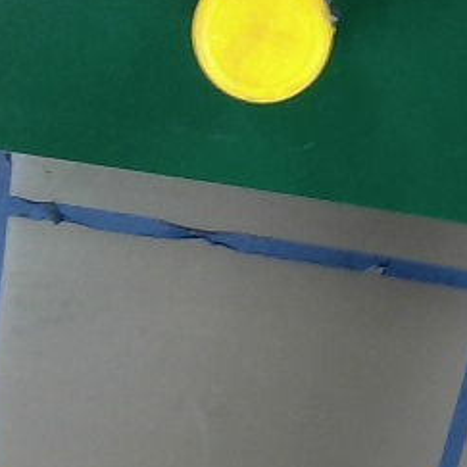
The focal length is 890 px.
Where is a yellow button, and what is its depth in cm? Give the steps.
Position in the image: (264, 25)
Opposite edges: (193, 32), (333, 32)
Size in pixels = 333 - 193 = 140 px
Physical size ≈ 4.3 cm
Distance = focal length · physical size / size in pixels = 890 · 4.3 / 140 = 27.3 cm
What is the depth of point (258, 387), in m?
0.44
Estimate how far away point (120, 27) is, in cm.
31.2
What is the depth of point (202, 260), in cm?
42.0
